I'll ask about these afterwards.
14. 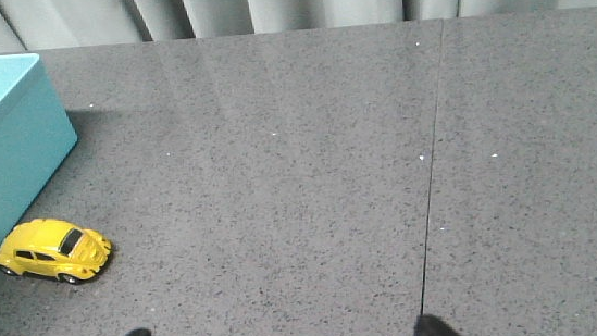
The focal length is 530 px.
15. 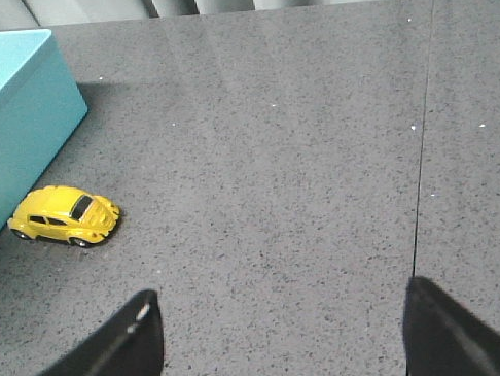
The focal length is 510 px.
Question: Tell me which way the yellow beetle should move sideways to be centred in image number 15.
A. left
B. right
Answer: B.

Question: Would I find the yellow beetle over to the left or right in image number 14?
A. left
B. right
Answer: A.

